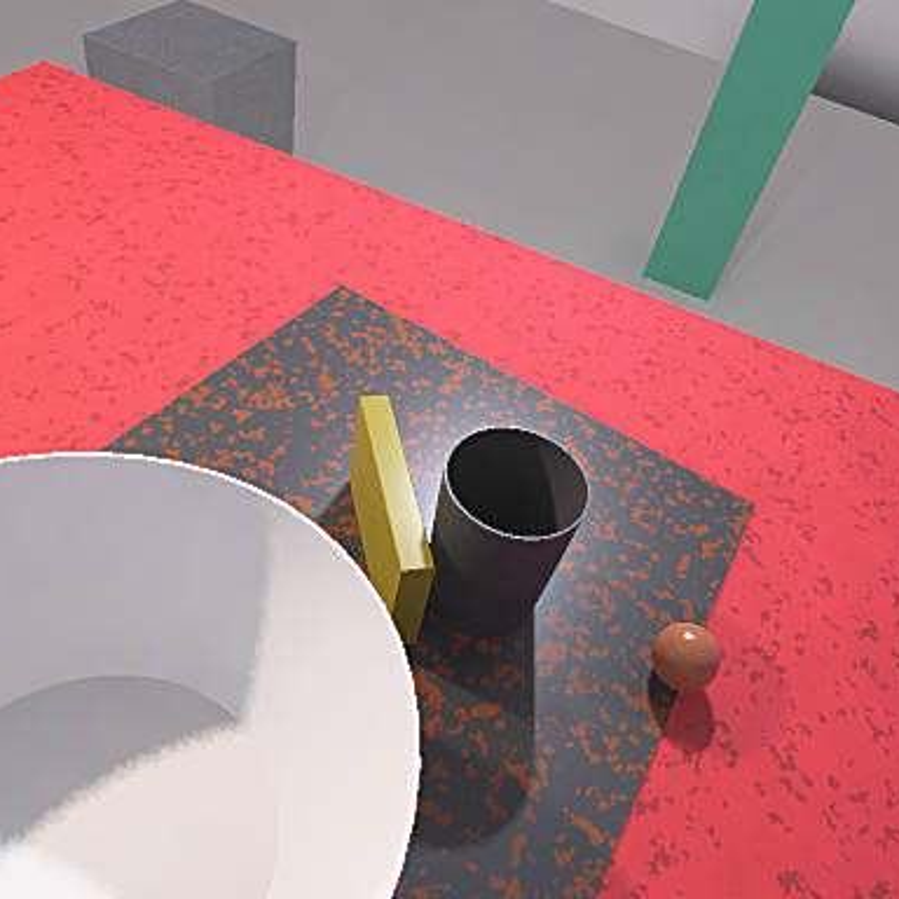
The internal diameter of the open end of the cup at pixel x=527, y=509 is 7.2 centimetres.
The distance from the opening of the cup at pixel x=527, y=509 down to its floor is 9.5 centimetres.
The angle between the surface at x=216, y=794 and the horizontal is 0°.
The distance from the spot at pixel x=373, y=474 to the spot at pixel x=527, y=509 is 9.2 centimetres.
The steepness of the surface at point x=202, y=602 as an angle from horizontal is 62°.
